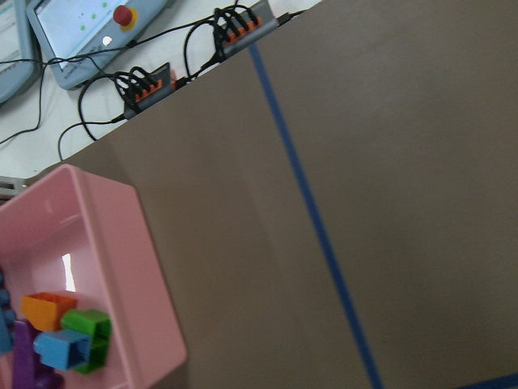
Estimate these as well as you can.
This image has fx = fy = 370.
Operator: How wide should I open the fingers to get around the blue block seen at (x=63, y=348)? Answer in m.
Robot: It measures about 0.061m.
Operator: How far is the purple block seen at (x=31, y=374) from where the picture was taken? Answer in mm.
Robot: Around 463mm.
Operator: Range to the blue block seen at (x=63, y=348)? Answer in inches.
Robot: Around 16.2in.
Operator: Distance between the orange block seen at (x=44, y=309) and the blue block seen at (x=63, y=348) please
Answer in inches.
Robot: About 3.0in.
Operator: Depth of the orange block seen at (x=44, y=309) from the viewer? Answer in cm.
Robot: Approximately 46.1cm.
